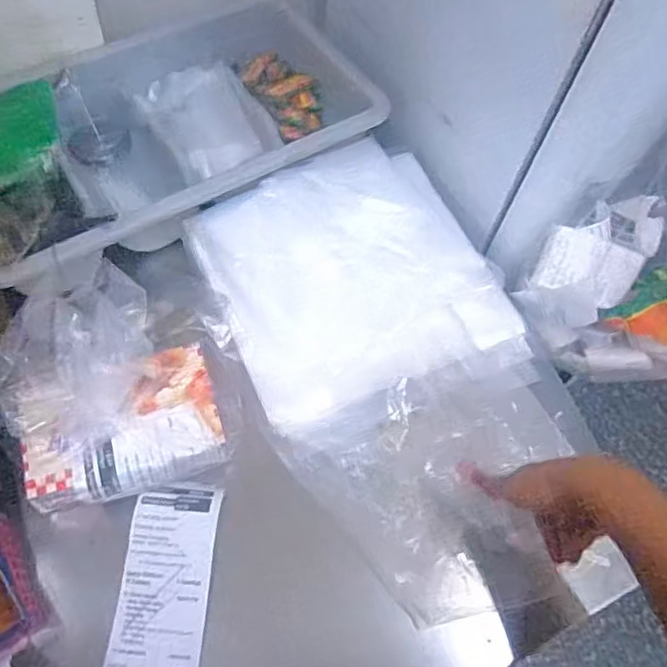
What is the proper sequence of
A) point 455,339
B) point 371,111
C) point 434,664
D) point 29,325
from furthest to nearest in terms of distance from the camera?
point 371,111, point 455,339, point 434,664, point 29,325

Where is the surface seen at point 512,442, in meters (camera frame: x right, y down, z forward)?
(0.179, 0.109, 0.625)

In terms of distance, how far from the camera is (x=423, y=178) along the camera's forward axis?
29.82 inches

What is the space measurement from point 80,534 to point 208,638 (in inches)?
6.06

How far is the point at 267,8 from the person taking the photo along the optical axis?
2.660 feet

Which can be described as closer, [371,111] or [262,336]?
[262,336]

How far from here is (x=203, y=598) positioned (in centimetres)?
52.6

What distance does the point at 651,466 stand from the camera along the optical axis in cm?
156.8

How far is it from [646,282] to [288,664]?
0.54 m

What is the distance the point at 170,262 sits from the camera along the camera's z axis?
27.05 inches

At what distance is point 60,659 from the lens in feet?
1.69

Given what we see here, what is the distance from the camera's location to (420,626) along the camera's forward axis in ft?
1.78

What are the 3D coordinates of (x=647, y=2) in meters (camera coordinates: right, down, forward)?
(0.241, -0.255, 0.480)

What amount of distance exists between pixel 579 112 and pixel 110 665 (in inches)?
24.99

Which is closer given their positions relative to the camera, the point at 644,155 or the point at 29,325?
the point at 29,325

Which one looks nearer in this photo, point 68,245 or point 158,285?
point 68,245

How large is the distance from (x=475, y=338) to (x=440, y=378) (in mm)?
65

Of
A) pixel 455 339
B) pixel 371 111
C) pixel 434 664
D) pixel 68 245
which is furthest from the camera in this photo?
pixel 371 111

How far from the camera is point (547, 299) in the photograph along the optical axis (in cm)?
64.4

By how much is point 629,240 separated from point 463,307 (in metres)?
0.17

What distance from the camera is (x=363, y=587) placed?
55.5 cm

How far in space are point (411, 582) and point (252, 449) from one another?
0.619 feet

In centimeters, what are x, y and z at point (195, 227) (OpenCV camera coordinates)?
(-15.7, -12.0, 68.2)
